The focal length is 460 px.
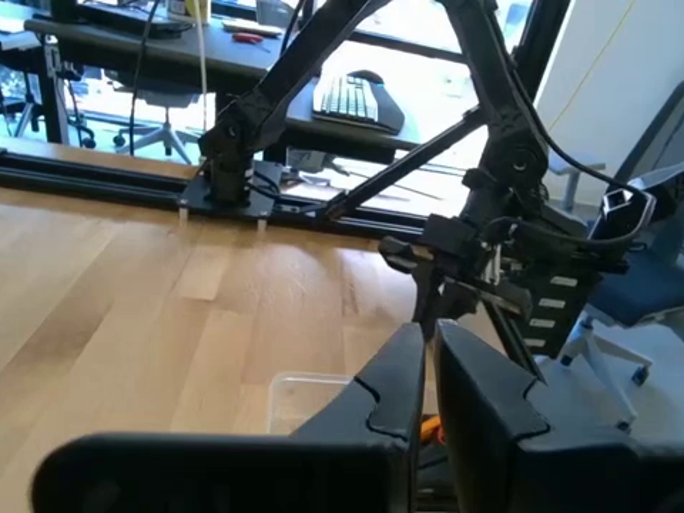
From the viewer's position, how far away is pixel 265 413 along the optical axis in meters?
0.393

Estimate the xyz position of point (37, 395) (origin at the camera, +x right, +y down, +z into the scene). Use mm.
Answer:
(-238, 109, 373)

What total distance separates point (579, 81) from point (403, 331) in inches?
139.00

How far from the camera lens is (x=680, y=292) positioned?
4.747 feet

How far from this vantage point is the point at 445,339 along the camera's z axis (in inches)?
3.75

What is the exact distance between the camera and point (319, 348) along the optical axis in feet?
1.557

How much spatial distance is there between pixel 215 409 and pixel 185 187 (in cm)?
38.7

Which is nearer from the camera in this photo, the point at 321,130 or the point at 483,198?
the point at 483,198

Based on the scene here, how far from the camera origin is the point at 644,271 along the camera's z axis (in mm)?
1545

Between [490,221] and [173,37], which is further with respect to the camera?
[173,37]

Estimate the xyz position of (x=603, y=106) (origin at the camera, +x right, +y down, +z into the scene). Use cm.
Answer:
(180.8, -103.9, 307.1)

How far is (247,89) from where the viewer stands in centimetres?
93.5

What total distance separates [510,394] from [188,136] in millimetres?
3153

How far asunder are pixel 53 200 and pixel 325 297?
0.395 m

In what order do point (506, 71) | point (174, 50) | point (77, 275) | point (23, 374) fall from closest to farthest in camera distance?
point (23, 374) → point (506, 71) → point (77, 275) → point (174, 50)

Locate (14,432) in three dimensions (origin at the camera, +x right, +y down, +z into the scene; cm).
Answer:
(-23.5, 12.7, 34.3)

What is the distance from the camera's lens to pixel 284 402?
1.333 feet

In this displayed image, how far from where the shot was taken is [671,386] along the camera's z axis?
6.178ft

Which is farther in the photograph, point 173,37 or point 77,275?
point 173,37

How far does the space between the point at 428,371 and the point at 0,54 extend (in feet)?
6.627

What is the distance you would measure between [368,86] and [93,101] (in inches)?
94.74

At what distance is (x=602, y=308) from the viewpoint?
4.690ft

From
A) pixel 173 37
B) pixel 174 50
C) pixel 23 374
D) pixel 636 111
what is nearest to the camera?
pixel 23 374
